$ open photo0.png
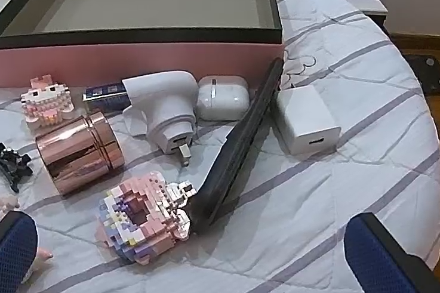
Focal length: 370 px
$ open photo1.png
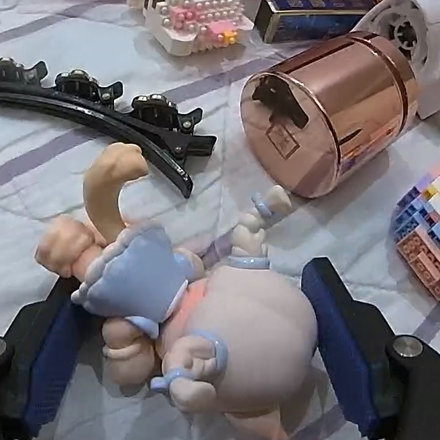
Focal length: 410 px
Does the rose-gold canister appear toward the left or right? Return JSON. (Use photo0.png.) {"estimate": "left"}
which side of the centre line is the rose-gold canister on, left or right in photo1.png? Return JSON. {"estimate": "right"}
